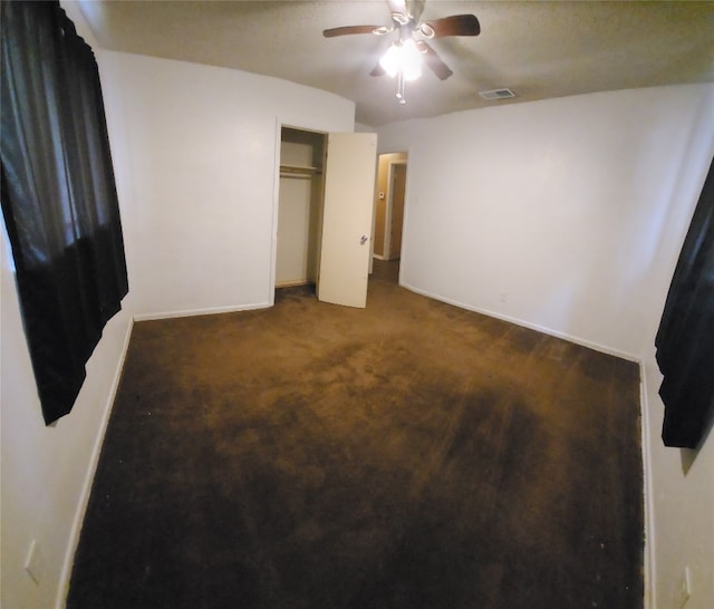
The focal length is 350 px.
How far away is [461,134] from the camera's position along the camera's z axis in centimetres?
438

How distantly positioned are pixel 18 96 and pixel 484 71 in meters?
3.17

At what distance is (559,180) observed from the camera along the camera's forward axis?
3.65m

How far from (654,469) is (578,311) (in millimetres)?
2121

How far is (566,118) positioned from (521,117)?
0.47 m

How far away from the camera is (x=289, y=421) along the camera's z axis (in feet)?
7.10

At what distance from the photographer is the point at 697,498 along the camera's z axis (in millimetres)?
1221

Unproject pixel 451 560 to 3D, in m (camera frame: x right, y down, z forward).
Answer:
(0.38, 1.03, 1.42)

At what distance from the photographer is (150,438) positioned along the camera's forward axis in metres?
1.93

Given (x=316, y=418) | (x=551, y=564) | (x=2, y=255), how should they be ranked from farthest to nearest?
(x=316, y=418) → (x=551, y=564) → (x=2, y=255)

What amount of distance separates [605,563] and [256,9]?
3.42m

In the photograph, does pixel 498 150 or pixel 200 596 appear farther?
pixel 498 150

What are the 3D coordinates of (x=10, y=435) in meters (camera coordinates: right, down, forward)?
(-0.93, 0.35, 0.95)

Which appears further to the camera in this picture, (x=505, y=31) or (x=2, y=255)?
(x=505, y=31)

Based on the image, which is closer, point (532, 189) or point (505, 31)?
point (505, 31)

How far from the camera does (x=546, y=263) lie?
383 centimetres

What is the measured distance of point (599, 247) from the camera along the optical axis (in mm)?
3459

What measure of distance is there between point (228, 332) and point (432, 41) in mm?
2900

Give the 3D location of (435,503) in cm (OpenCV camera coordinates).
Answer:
(37, 94, 167)

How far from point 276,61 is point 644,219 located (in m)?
3.56

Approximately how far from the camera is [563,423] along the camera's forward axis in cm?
233

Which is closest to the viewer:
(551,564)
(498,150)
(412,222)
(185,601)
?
(185,601)

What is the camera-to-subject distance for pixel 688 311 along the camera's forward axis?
1.47 meters
